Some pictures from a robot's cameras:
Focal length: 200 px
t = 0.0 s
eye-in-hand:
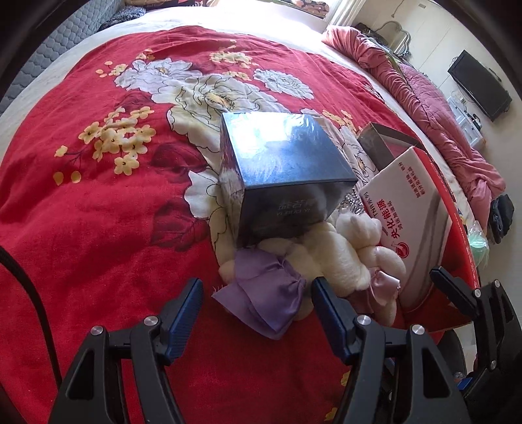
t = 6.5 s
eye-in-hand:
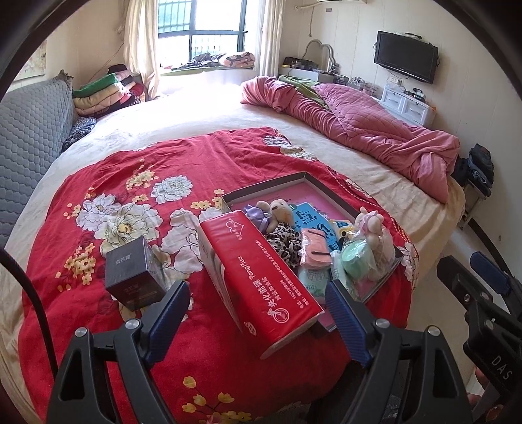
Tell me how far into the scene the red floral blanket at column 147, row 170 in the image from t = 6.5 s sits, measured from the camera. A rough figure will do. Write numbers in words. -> forty-nine centimetres
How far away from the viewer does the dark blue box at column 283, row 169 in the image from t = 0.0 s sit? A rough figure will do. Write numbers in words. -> ten centimetres
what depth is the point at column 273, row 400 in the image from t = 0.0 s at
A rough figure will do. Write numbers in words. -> ten centimetres
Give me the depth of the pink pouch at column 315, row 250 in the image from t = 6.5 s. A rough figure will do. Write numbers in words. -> twenty-seven centimetres
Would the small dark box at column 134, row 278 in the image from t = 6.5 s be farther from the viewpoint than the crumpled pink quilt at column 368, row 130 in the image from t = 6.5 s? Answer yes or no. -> no
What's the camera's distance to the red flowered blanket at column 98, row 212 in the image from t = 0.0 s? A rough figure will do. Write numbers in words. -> eleven centimetres
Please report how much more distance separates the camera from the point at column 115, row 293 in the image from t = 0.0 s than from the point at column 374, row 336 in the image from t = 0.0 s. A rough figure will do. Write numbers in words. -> four centimetres
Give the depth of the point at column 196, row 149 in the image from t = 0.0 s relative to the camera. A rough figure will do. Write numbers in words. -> seventeen centimetres
